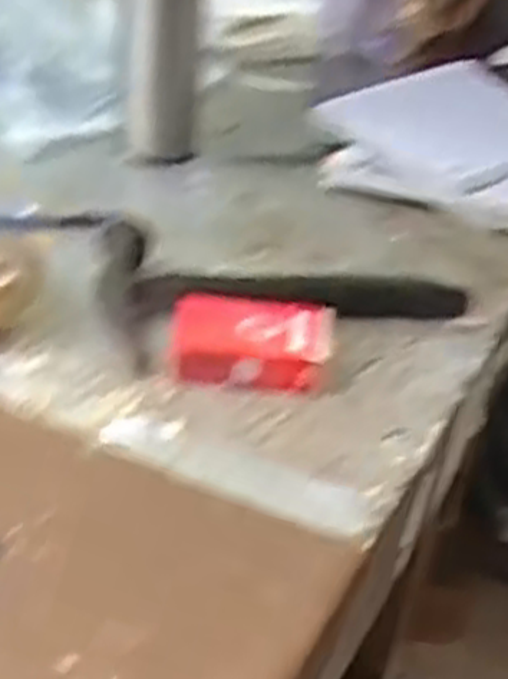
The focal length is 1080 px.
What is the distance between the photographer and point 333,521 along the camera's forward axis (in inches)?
20.54

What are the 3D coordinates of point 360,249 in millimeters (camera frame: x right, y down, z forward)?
(74, -62, 772)

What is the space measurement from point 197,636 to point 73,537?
0.258ft

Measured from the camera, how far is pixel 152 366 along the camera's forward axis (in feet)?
2.066

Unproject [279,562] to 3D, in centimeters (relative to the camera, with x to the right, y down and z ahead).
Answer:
(1.2, 10.2, 48.9)

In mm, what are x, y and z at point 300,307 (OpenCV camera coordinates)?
(27, -18, 643)

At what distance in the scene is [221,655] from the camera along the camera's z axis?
1.445 ft

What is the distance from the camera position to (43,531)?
0.492 metres

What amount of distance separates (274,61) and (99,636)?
2.493 ft

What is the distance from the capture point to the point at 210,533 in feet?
1.626

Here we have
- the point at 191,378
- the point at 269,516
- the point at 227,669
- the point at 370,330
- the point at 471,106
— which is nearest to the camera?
the point at 227,669

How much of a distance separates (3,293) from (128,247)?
8.8 cm

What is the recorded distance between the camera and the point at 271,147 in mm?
921

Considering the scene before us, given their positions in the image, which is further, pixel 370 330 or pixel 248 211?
pixel 248 211

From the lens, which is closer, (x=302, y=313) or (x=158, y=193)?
(x=302, y=313)

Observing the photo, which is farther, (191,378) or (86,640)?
(191,378)

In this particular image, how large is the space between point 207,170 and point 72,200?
11.2 centimetres

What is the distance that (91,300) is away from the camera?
66.6cm

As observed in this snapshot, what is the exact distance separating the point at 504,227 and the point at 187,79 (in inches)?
10.94

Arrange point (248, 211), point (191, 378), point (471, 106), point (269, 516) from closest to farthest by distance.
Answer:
1. point (269, 516)
2. point (191, 378)
3. point (248, 211)
4. point (471, 106)

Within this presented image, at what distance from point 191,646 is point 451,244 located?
438 mm

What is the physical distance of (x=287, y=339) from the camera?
628 mm

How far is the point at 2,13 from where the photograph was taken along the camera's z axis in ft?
3.234
